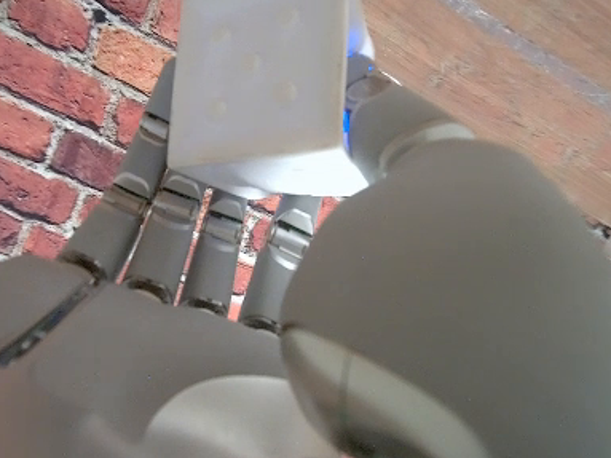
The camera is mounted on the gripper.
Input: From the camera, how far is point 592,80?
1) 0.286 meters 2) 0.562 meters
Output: 1) 0.286 meters
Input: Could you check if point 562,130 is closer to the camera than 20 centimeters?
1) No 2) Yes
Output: 1) No
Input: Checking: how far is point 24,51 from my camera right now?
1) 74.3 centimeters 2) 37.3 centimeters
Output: 2) 37.3 centimeters
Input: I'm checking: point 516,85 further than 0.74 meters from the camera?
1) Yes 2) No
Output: 2) No
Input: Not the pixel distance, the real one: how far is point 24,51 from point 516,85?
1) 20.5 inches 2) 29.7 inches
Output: 1) 20.5 inches
